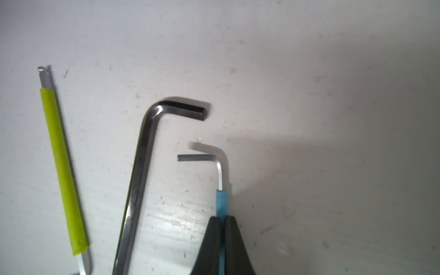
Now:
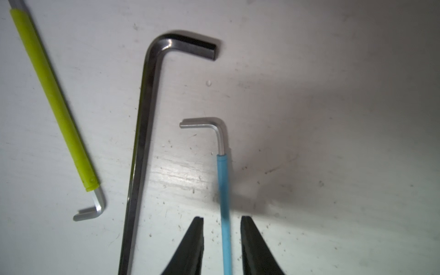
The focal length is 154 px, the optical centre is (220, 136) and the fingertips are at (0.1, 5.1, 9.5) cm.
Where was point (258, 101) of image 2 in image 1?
[247, 156]
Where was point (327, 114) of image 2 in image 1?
[317, 166]
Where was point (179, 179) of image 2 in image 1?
[170, 240]
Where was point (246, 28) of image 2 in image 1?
[231, 93]
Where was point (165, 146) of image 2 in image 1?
[157, 202]
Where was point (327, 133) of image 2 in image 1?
[322, 186]
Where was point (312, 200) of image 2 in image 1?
[317, 266]
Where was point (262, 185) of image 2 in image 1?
[260, 247]
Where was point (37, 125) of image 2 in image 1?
[41, 183]
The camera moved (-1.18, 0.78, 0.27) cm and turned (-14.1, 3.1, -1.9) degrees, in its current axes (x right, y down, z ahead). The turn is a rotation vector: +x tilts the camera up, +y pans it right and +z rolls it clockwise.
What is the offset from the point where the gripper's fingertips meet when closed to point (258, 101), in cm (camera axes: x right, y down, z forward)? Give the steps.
Match in image 1: (247, 156)
Lens distortion: small
Without the rotation = (247, 156) rotated by (14.1, -3.1, 1.9) degrees = (238, 119)
Disparity in x = 238 - 258 = -20 px
Pixels from centre = 238 - 220 = 18 px
Depth = (focal length * move right - pixels from centre * move ahead) / disparity = (154 * (-1.18) - 18 * 0.27) / (-20) = (-181.72 - 4.86) / (-20) = -186.58 / (-20) = 9.3 cm
Right of the camera ≈ 2.3 cm
Down from the camera ≈ -1.9 cm
From the fingertips = (right, down, depth) - fingertips = (2.3, -1.9, 9.3) - (0.1, 5.1, 9.5) = (2.2, -7.0, -0.2) cm
Between the fingers? no
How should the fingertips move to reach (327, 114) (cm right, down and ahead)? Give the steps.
Match in image 1: (317, 166)
Lens distortion: small
Without the rotation = (317, 166) rotated by (14.1, -3.1, 1.9) degrees = (304, 130)
Disparity in x = 304 - 327 = -23 px
Pixels from centre = 304 - 220 = 84 px
Depth = (focal length * move right - pixels from centre * move ahead) / disparity = (154 * (-1.18) - 84 * 0.27) / (-23) = (-181.72 - 22.68) / (-23) = -204.4 / (-23) = 8.9 cm
Right of the camera = (x - centre x) * depth / focal length = (327 - 220) * 8.9 / 154 = 6.2 cm
Down from the camera = (y - centre y) * depth / focal length = (114 - 136) * 8.9 / 154 = -1.3 cm
From the fingertips = (right, down, depth) - fingertips = (6.2, -1.3, 8.9) - (0.1, 5.1, 9.5) = (6.1, -6.4, -0.6) cm
Between the fingers? no
